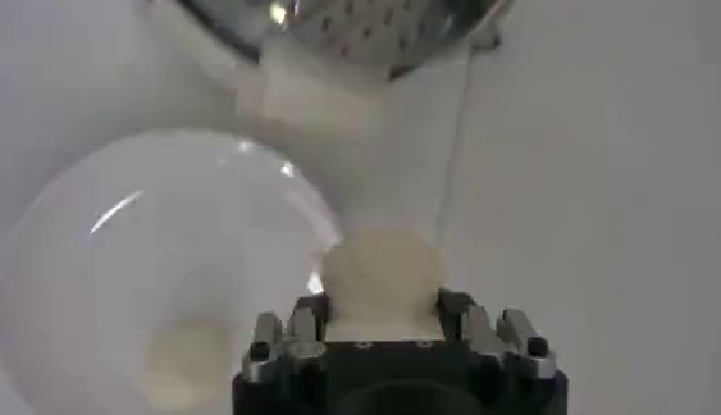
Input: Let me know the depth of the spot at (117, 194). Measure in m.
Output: 0.373m
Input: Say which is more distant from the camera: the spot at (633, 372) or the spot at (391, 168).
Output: the spot at (633, 372)
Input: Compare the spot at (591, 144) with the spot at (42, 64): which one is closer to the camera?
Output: the spot at (42, 64)
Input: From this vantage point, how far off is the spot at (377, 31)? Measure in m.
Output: 0.328m
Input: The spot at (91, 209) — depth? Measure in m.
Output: 0.365m
